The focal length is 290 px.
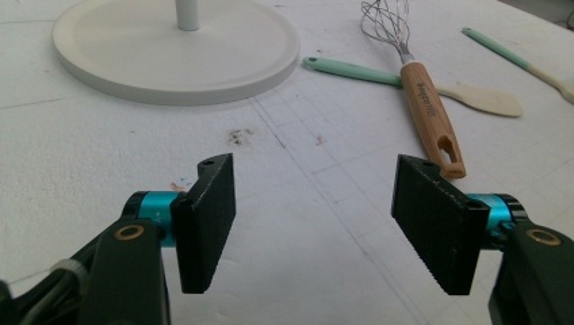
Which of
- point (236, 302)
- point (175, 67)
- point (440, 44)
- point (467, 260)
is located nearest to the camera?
point (467, 260)

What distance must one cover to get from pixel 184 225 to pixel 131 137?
139 millimetres

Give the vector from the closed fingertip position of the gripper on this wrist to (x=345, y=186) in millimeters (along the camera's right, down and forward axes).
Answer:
(27, 7, 69)

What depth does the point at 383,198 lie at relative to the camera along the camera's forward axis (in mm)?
180

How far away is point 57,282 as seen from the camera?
5.8 cm

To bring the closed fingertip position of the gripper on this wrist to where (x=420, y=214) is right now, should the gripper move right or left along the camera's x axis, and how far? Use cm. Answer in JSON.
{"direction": "right", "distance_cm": 3.1}

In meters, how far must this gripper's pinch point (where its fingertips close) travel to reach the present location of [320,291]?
0.057

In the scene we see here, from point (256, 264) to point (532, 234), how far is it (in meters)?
0.107

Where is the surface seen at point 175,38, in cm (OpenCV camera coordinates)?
(-9.9, -11.0, 25.9)

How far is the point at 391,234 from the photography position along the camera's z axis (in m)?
0.162

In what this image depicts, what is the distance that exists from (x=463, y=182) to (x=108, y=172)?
0.735 feet

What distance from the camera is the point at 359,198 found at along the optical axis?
0.177 m

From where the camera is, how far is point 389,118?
239mm

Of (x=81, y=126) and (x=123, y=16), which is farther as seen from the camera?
(x=123, y=16)

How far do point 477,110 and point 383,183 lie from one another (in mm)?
153

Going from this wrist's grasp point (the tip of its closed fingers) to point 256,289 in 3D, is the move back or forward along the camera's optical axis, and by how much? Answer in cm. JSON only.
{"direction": "forward", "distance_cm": 1.9}

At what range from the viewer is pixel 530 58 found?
378 millimetres

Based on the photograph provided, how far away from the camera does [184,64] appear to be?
0.232 meters

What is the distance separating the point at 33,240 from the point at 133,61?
14.6cm

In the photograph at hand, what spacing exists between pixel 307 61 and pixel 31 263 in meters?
0.239

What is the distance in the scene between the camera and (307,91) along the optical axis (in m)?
0.250

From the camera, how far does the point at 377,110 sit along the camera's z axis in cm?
24.4

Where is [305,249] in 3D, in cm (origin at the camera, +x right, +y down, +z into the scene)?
(0.9, 4.4, 14.9)

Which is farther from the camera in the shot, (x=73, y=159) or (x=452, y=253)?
(x=73, y=159)

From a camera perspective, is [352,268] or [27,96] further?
[27,96]

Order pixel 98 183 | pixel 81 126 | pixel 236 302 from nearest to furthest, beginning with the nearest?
1. pixel 236 302
2. pixel 98 183
3. pixel 81 126

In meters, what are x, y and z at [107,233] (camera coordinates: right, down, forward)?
(-0.040, 0.016, 0.064)
